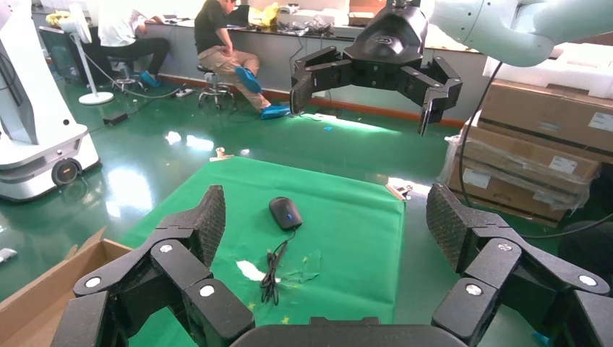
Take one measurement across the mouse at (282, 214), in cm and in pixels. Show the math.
Physical span ≈ 5.9 cm
Endpoints: (274, 219), (296, 207)
Apparent span = √((296 - 274)² + (219 - 207)²) = 25 px
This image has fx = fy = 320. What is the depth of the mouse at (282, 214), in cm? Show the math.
Depth = focal length · physical span / apparent span = 320 · 5.9 / 25 = 75.5 cm
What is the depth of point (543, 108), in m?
1.492
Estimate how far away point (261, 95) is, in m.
2.896
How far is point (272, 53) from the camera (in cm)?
306.9
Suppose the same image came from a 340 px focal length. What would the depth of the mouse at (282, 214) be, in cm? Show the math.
Depth = focal length · physical span / apparent span = 340 · 5.9 / 25 = 80.2 cm
